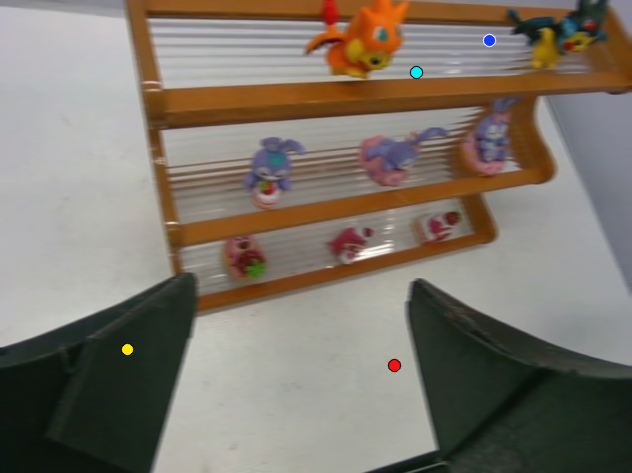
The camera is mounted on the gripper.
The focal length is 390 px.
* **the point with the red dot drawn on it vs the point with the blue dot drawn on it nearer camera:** The point with the blue dot drawn on it.
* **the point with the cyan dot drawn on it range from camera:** 13 in.
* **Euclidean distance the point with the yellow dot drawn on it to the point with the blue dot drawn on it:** 16 in.
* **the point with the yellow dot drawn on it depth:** 4 in.
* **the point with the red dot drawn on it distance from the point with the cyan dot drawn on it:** 15 in.
